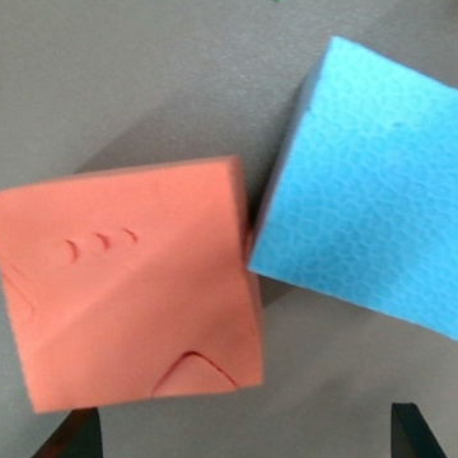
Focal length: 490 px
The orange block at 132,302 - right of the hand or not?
no

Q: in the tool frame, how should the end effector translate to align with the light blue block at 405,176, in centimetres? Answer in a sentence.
The sideways and vertical offset from the gripper's axis to the light blue block at 405,176 is 4.1 centimeters to the right and 7.9 centimeters up.

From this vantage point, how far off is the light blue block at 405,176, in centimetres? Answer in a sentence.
The z-distance from the camera to the light blue block at 405,176 is 12.1 centimeters.

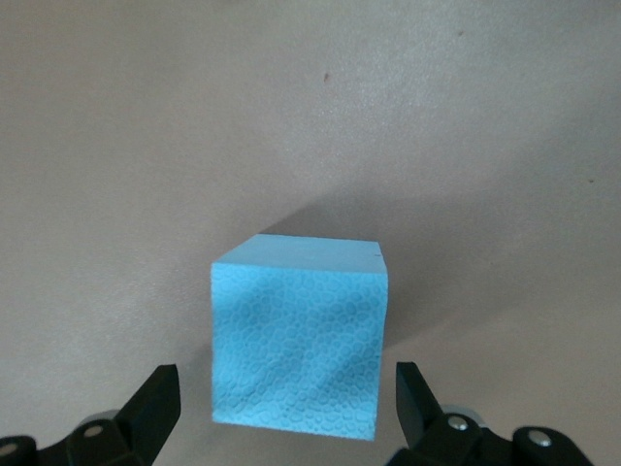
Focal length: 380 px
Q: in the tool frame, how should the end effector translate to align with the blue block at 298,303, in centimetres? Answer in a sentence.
The sideways and vertical offset from the gripper's axis to the blue block at 298,303 is 0.6 centimeters to the right and 4.2 centimeters up.

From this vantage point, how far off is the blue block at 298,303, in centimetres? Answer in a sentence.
The z-distance from the camera to the blue block at 298,303 is 12.1 centimeters.

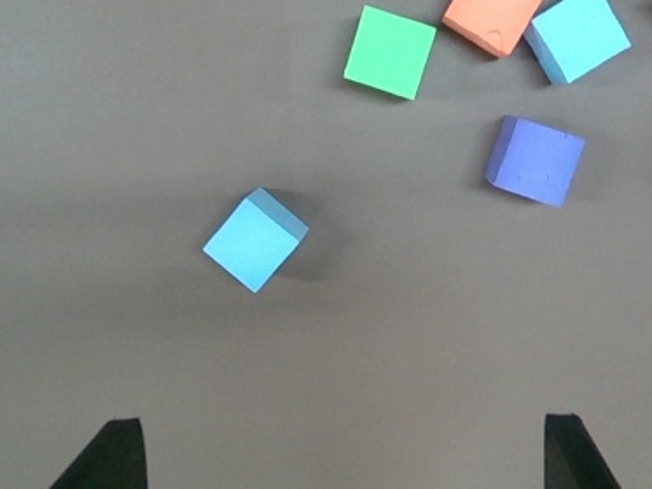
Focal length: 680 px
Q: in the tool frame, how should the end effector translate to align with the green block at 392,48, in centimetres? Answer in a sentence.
The sideways and vertical offset from the gripper's axis to the green block at 392,48 is 1.6 centimeters to the right and 12.3 centimeters up.

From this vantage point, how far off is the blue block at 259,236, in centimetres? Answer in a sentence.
The z-distance from the camera to the blue block at 259,236 is 55.9 centimeters.

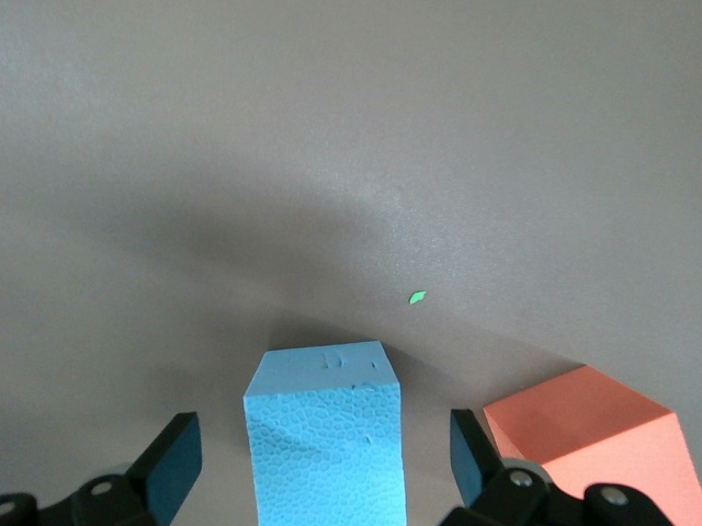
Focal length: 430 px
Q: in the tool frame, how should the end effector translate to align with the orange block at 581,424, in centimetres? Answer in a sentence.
The sideways and vertical offset from the gripper's axis to the orange block at 581,424 is 10.8 centimeters to the right and 1.0 centimeters down.

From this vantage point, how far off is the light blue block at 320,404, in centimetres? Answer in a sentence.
The z-distance from the camera to the light blue block at 320,404 is 16.3 centimeters.

